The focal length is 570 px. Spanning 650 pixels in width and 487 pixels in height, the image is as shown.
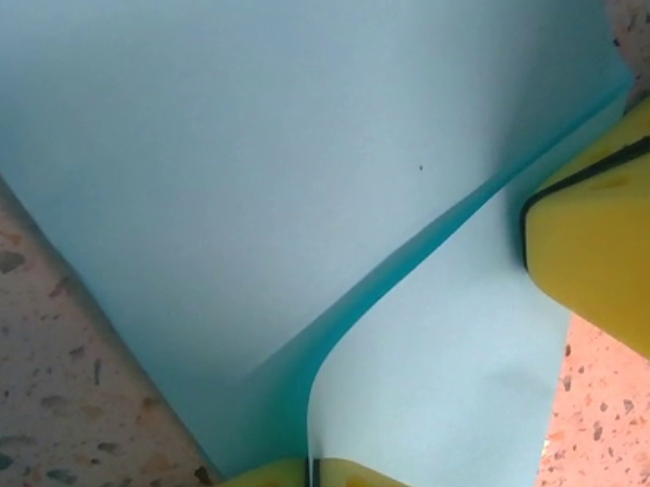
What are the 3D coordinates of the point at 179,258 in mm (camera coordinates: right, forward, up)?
(-20, 80, -2)

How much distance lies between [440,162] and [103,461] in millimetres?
70

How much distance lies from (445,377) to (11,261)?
72 mm

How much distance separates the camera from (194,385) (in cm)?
8.2

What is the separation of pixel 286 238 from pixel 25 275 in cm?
3.6

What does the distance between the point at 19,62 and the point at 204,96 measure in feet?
0.075

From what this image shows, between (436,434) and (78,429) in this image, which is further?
(436,434)

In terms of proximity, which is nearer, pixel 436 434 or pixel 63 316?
pixel 63 316

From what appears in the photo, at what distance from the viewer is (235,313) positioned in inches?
3.30

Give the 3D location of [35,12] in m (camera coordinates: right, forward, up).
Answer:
(-0.035, 0.069, 0.028)

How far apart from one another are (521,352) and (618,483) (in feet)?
0.157

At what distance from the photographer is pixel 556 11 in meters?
0.103

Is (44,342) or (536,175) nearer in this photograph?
(44,342)

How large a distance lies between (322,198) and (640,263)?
46mm

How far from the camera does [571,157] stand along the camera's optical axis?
0.106 m

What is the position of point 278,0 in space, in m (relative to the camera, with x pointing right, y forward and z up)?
(-0.007, 0.082, 0.034)

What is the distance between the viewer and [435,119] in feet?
0.310

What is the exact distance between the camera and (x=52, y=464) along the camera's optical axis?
0.075 m

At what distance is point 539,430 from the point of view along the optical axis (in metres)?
0.114

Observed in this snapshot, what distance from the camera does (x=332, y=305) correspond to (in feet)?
0.297

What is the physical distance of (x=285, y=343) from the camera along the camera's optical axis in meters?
0.088
